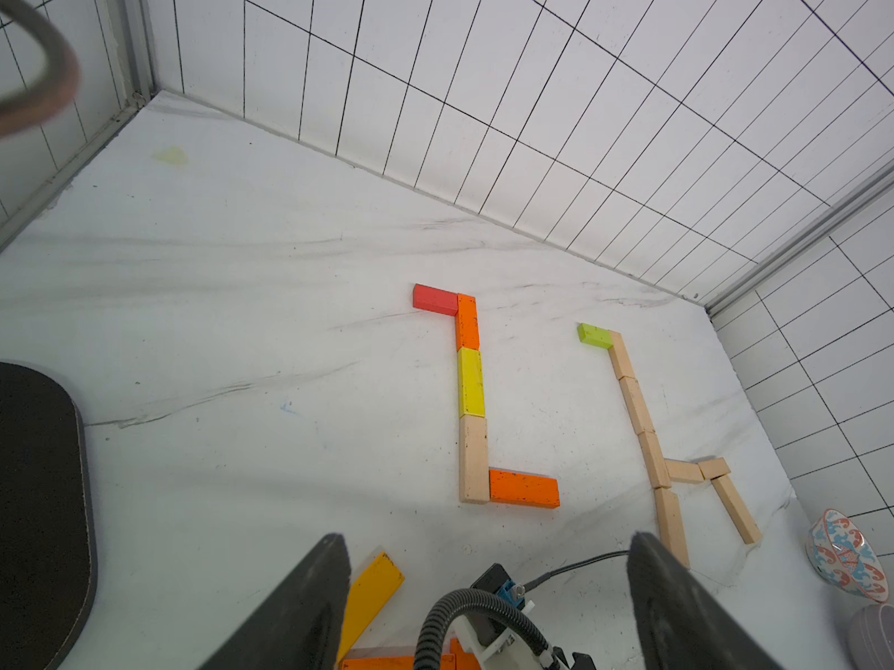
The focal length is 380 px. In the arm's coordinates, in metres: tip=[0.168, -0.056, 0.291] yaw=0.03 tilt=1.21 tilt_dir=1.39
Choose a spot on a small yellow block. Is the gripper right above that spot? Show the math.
Small yellow block: pixel (373, 589)
Going straight down, the gripper lands at: (306, 628)
Offset right in the image ≈ 0.043 m
Offset up in the image ≈ 0.024 m
Image right, in the arm's axes = (cos(yaw), sin(yaw)) = (cos(0.03), sin(0.03)) = (1.000, 0.030)
Image up, in the arm's axes = (-sin(yaw), cos(yaw)) = (-0.030, 1.000)
Move = offset right * image right + offset up * image up = 0.043 * (1.000, 0.030) + 0.024 * (-0.030, 1.000) = (0.042, 0.025) m
Target = tip + move = (0.168, -0.056) + (0.042, 0.025) = (0.210, -0.031) m
Distance to move = sqrt(0.042^2 + 0.025^2) = 0.049 m
Lined up (within 0.02 m)? 0.049 >= 0.02, so no
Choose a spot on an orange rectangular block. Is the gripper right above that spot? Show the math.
Orange rectangular block: pixel (514, 487)
Going straight down, the gripper lands at: (306, 628)
Offset right in the image ≈ 0.183 m
Offset up in the image ≈ 0.123 m
Image right, in the arm's axes = (cos(yaw), sin(yaw)) = (cos(0.03), sin(0.03)) = (1.000, 0.030)
Image up, in the arm's axes = (-sin(yaw), cos(yaw)) = (-0.030, 1.000)
Move = offset right * image right + offset up * image up = 0.183 * (1.000, 0.030) + 0.123 * (-0.030, 1.000) = (0.179, 0.128) m
Target = tip + move = (0.168, -0.056) + (0.179, 0.128) = (0.347, 0.072) m
Distance to move = sqrt(0.179^2 + 0.128^2) = 0.220 m
Lined up (within 0.02 m)? 0.220 >= 0.02, so no
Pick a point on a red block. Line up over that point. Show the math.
Red block: pixel (429, 298)
Going straight down, the gripper lands at: (306, 628)
Offset right in the image ≈ 0.061 m
Offset up in the image ≈ 0.333 m
Image right, in the arm's axes = (cos(yaw), sin(yaw)) = (cos(0.03), sin(0.03)) = (1.000, 0.030)
Image up, in the arm's axes = (-sin(yaw), cos(yaw)) = (-0.030, 1.000)
Move = offset right * image right + offset up * image up = 0.061 * (1.000, 0.030) + 0.333 * (-0.030, 1.000) = (0.051, 0.335) m
Target = tip + move = (0.168, -0.056) + (0.051, 0.335) = (0.219, 0.279) m
Distance to move = sqrt(0.051^2 + 0.335^2) = 0.339 m
Lined up before the move (within 0.02 m)? 0.339 >= 0.02, so no
